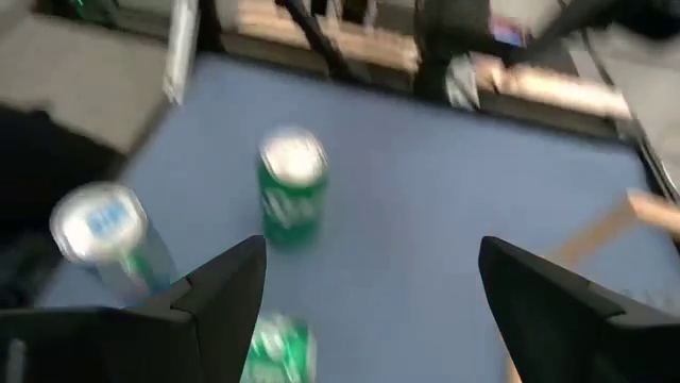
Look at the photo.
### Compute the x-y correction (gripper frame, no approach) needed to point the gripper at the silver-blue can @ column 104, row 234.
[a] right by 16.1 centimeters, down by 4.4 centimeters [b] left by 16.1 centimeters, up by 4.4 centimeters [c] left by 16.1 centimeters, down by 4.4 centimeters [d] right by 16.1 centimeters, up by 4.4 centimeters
c

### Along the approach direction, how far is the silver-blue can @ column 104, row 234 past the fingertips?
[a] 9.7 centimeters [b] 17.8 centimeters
a

